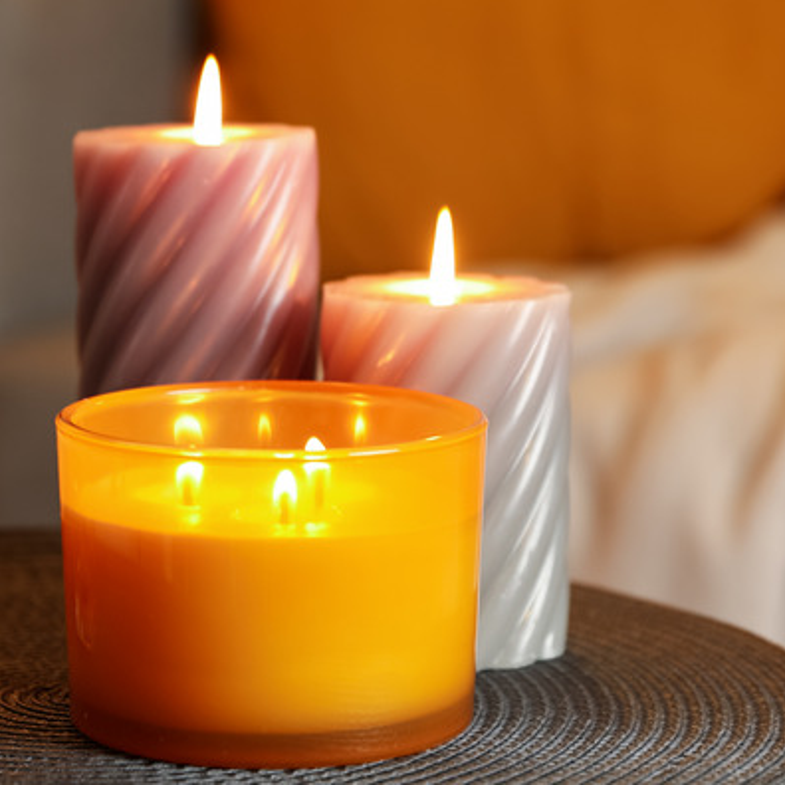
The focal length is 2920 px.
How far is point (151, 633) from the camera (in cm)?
76.3
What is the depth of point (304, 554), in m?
0.751
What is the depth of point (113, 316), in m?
0.896
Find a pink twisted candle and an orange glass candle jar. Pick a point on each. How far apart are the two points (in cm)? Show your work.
Pink twisted candle: at (520, 425), depth ≈ 84.6 cm
Orange glass candle jar: at (272, 571), depth ≈ 75.1 cm
Offset in the image plane ≈ 8.6 cm
Depth offset = 84.6 - 75.1 = 9.5 cm
Straight-line distance = √(offset in the image plane² + depth offset²) = √(8.6² + 9.5²) = 12.8 cm
